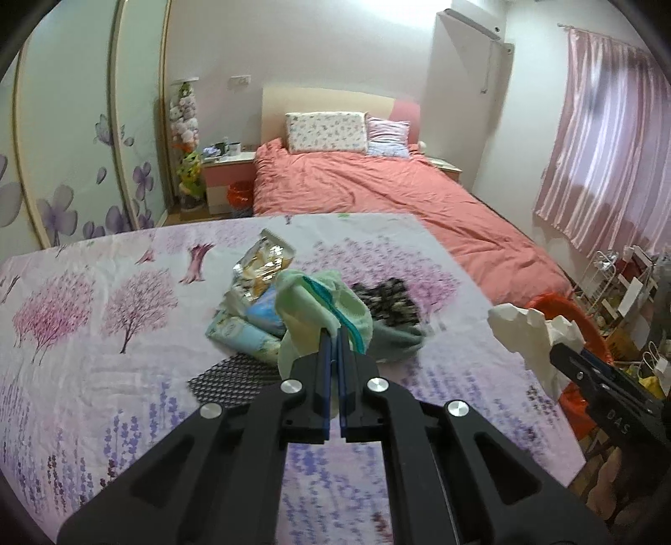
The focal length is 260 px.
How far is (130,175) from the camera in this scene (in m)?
1.149

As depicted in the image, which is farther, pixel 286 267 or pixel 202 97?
pixel 202 97

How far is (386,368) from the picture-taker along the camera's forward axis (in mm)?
253

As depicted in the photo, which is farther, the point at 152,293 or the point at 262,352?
the point at 152,293

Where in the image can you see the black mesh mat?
[227,377]

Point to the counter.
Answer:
(84, 377)

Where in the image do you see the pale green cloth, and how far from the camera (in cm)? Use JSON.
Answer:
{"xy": [310, 310], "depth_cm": 12.4}

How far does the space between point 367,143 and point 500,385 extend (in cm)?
208.2

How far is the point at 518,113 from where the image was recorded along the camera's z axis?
6.095 ft

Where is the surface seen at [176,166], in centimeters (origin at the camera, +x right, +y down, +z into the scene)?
(-133.3, -91.8, 175.6)

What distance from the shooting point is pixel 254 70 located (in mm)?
1523

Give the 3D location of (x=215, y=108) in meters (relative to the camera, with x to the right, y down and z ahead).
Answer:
(-0.973, -1.367, 1.632)

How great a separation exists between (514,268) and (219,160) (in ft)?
6.547

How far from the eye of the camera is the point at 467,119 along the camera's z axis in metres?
2.193

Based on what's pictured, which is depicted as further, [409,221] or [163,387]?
[409,221]

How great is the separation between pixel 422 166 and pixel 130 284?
2.096 metres

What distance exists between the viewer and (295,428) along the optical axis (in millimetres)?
64

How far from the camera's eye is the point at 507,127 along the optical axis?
2065 mm

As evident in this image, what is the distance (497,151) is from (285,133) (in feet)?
7.732

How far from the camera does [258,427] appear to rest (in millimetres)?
59
